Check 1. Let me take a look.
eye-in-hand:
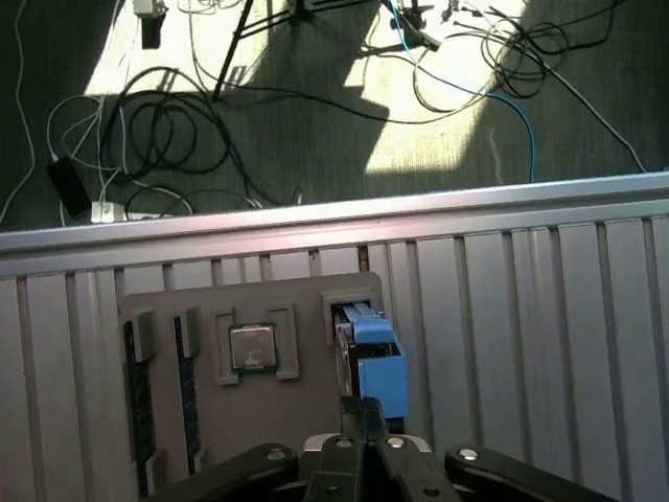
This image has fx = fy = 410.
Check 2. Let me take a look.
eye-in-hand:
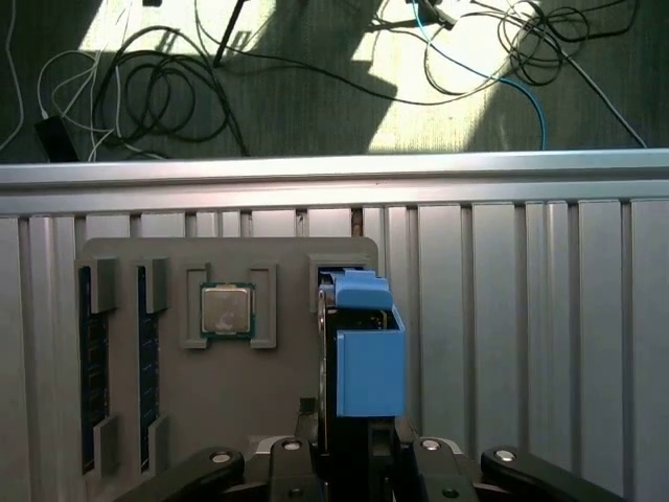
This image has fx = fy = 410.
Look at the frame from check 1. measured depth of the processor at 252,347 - 31 centimeters
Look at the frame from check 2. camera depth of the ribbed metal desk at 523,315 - 30 centimeters
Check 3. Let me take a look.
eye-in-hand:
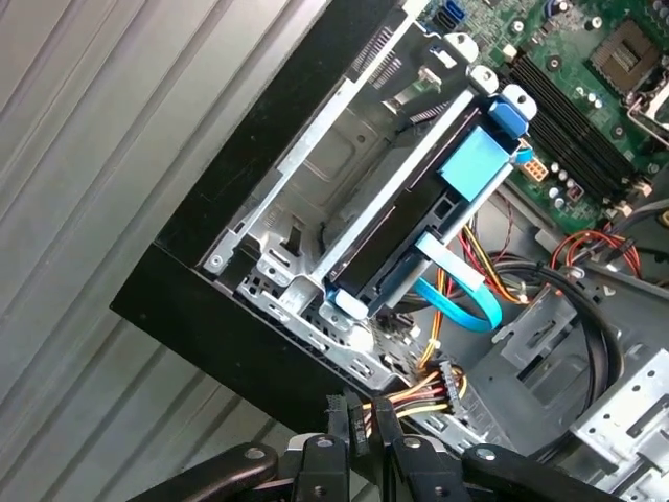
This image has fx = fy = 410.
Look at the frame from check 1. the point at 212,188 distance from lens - 117 centimeters
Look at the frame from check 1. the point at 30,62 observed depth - 117 centimeters
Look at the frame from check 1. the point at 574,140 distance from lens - 118 centimeters
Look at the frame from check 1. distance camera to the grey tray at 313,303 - 33 centimeters
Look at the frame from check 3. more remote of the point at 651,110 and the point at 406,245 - the point at 651,110
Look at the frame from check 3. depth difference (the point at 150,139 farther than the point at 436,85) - 11 centimeters
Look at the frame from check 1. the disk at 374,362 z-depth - 18 centimeters
